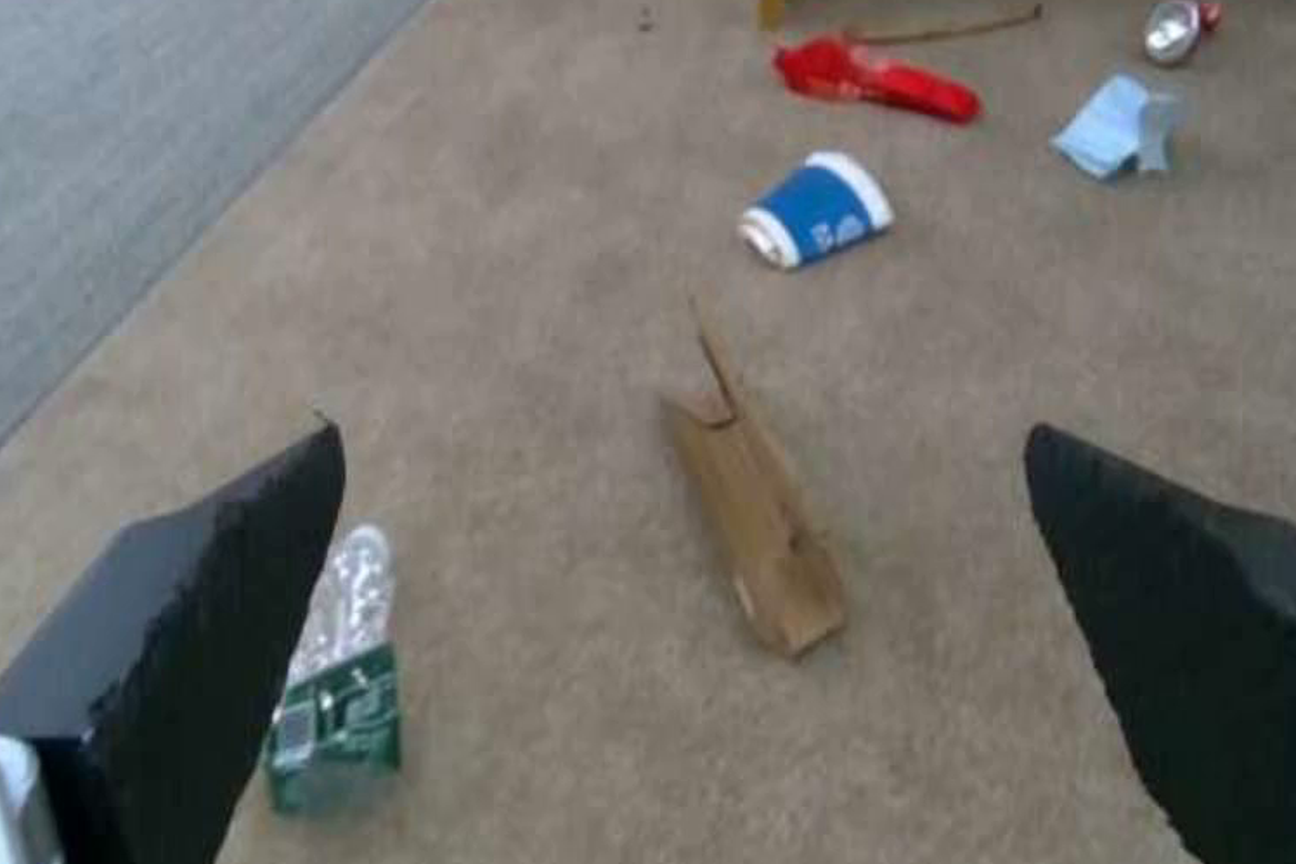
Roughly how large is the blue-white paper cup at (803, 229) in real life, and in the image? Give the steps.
Actual size ≈ 12.3 cm
Edge pixels: (767, 260), (869, 173)
Size in the image = √((869 − 767)² + (260 − 173)²) = 134 px
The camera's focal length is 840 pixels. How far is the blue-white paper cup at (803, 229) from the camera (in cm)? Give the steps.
Depth = focal length × actual size / size in the image = 840 × 12.3 / 134 = 77.1 cm
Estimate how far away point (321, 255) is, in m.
0.862
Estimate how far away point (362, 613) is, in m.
0.492
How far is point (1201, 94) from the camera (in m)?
0.874
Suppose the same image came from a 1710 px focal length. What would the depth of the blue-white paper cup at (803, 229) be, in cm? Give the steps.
Depth = focal length × actual size / size in the image = 1710 × 12.3 / 134 = 157.0 cm
